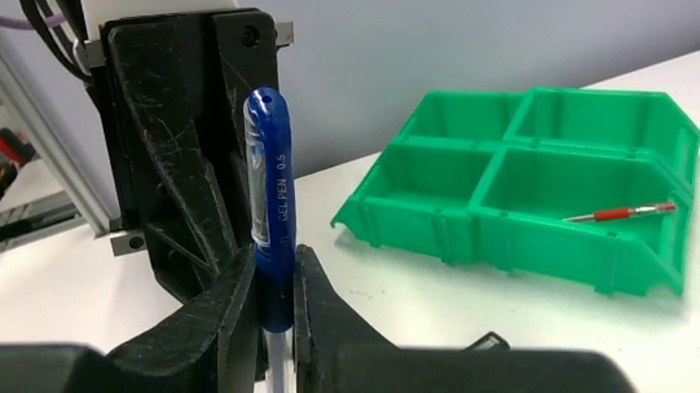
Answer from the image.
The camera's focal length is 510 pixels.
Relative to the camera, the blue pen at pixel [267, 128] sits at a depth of one hundred one millimetres.
